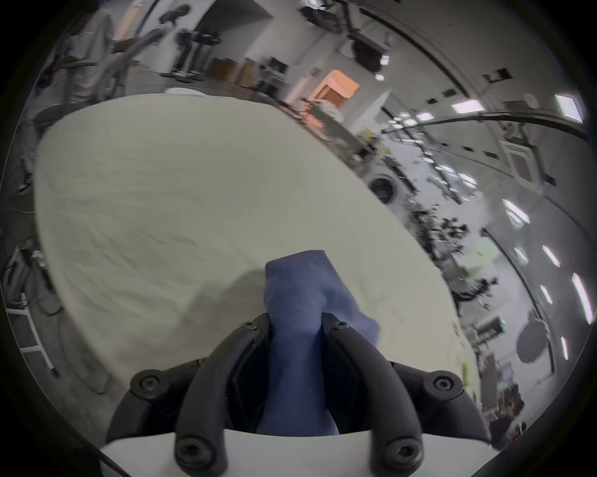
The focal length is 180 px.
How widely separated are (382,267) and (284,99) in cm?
663.2

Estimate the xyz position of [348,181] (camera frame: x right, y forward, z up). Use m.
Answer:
(0.230, 0.779, 0.271)

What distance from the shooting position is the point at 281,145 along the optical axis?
542mm

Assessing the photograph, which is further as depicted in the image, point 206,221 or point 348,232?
point 348,232

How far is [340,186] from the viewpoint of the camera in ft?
2.119

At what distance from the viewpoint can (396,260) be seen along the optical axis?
1.923 ft

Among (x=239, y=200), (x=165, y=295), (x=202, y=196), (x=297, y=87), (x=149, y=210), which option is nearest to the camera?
(x=165, y=295)

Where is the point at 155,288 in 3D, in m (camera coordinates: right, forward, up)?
(-0.141, 0.131, -0.049)

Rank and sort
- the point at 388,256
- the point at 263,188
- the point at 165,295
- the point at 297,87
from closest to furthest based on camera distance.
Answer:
1. the point at 165,295
2. the point at 263,188
3. the point at 388,256
4. the point at 297,87

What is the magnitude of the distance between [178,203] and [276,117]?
0.816 metres

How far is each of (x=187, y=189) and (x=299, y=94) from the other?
24.029 feet

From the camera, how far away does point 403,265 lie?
606 mm

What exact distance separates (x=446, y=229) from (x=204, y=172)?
625.7cm

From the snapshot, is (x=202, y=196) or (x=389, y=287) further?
(x=389, y=287)

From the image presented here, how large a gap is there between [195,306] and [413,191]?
2.330m

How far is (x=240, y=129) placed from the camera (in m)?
0.442

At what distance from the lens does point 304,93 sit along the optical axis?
5139 mm

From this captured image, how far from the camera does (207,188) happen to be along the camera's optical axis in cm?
24.4

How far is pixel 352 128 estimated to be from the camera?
554.6 cm

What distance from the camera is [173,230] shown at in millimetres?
177

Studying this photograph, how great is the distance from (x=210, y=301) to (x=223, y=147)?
32.6 centimetres

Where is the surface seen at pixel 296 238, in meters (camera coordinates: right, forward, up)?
(-0.005, 0.310, 0.000)
